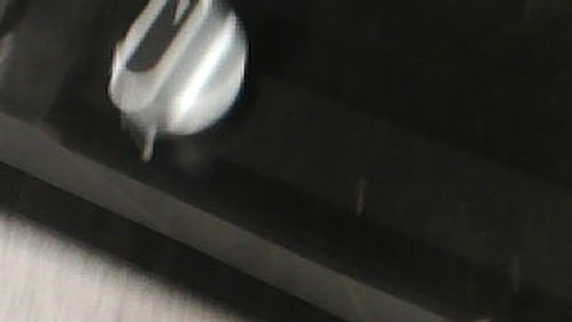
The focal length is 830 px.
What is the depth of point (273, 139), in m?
0.280
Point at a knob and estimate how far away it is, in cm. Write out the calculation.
Location: (180, 58)
Endpoints: (109, 88), (238, 22)
Size in the image = √((238 − 109)² + (88 − 22)²) = 145 px
Physical size ≈ 4.7 cm
Depth = focal length × physical size ÷ size in the image = 830 × 4.7 ÷ 145 = 26.9 cm
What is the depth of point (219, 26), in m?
0.261
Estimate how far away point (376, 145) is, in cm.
27.5
